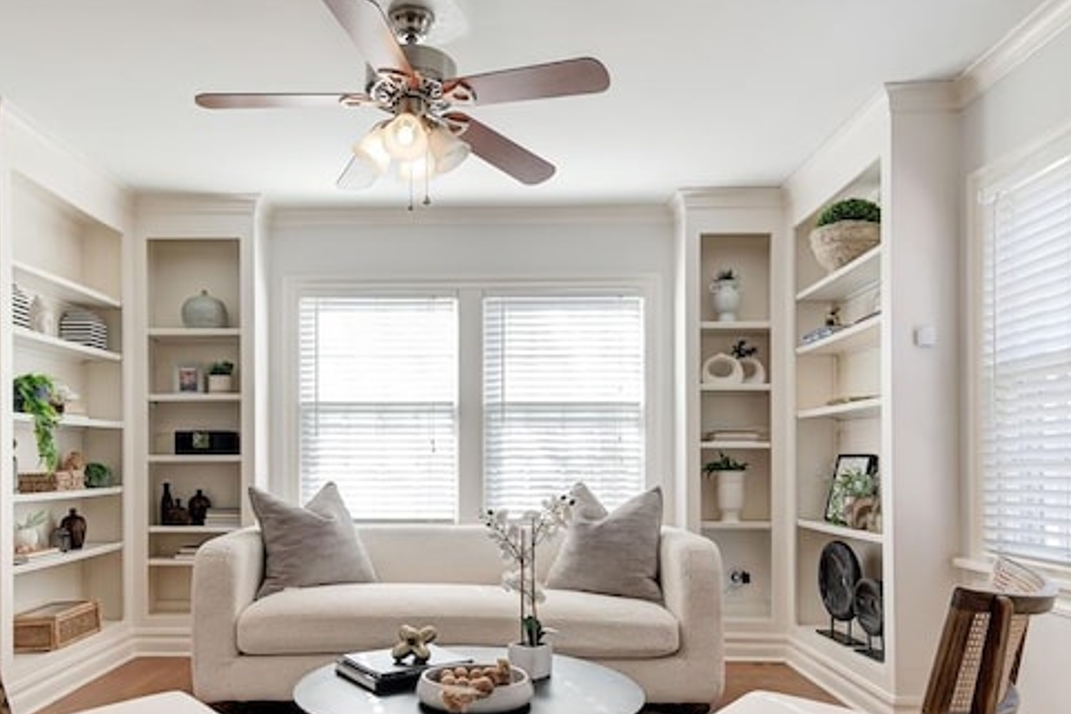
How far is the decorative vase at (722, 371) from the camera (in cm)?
439.8
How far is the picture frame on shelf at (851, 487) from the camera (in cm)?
378.5
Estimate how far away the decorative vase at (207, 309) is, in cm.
451.6
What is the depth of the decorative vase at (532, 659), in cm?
242.0
